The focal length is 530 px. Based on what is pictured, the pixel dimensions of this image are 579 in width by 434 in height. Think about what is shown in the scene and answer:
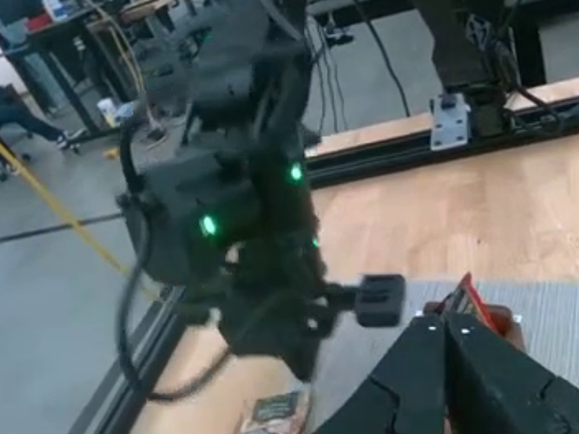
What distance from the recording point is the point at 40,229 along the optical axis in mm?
3817

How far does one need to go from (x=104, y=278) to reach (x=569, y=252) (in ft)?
8.789

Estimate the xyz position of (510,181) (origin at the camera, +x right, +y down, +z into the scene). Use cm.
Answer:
(26.7, -4.4, 61.2)

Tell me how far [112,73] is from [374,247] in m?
4.564

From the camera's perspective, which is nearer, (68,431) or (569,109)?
(569,109)

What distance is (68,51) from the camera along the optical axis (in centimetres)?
451.6

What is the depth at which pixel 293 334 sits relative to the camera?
0.357 meters

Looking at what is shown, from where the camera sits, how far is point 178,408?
1.736ft

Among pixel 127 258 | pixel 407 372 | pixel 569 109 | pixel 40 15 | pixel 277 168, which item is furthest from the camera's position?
pixel 40 15

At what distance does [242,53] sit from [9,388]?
2.418 meters

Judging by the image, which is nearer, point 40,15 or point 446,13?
point 446,13

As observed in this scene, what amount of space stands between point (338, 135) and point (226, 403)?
0.529 m

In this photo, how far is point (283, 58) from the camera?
354 millimetres

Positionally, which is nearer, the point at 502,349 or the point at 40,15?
the point at 502,349

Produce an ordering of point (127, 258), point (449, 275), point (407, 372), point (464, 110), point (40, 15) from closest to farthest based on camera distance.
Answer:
1. point (407, 372)
2. point (449, 275)
3. point (464, 110)
4. point (127, 258)
5. point (40, 15)

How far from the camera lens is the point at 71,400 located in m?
2.130

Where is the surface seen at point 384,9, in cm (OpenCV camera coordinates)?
(21.1, -45.9, 116.9)

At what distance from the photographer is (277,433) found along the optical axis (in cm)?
44.8

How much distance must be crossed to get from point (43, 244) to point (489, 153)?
11.132ft

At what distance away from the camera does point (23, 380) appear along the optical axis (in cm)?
237.7

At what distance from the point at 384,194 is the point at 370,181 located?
5.1cm

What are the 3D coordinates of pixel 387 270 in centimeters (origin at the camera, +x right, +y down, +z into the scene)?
(10.7, 5.8, 56.9)

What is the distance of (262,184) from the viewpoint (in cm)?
35.6
